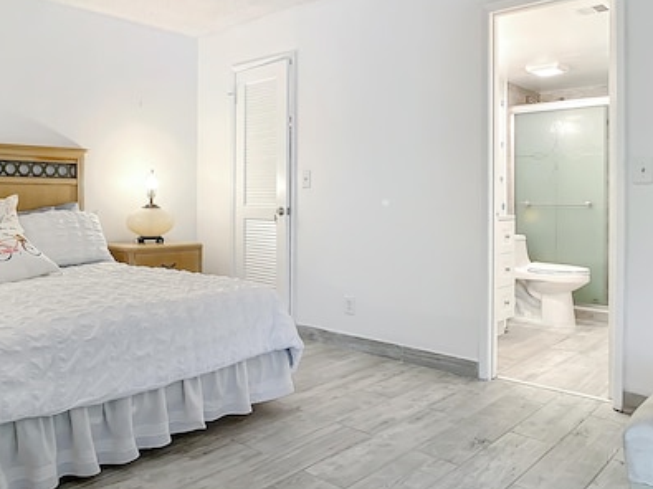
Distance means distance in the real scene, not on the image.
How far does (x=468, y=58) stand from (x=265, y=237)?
2108 mm

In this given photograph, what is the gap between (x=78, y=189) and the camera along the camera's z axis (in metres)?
4.28

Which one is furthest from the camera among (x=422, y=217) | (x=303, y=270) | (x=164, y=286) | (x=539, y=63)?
(x=539, y=63)

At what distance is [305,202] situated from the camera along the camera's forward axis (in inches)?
176

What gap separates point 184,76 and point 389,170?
7.56 ft

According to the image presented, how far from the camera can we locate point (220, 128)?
506 centimetres

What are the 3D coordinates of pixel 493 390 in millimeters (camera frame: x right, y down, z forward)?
(916, 805, 3458)

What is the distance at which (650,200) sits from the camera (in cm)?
304

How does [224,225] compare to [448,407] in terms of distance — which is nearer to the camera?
[448,407]

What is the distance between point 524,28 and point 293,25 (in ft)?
5.65

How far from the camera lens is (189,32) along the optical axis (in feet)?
16.3

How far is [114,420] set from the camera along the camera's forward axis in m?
2.31

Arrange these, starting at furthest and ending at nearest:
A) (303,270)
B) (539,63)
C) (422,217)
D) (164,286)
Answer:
(539,63) > (303,270) > (422,217) > (164,286)

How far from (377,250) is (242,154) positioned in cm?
156

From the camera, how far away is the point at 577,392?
3.48 m

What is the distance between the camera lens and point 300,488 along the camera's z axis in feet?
7.34

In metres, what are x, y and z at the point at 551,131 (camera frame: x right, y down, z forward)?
(2.26, -1.17, 6.13)

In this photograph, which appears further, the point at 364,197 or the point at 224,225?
the point at 224,225

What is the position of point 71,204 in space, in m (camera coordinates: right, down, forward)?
(-1.87, -0.30, 4.08)

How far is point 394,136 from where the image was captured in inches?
154

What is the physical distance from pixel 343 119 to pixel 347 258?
3.28ft

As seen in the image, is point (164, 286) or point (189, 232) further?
point (189, 232)

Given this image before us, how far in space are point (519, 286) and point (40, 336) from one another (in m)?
4.53
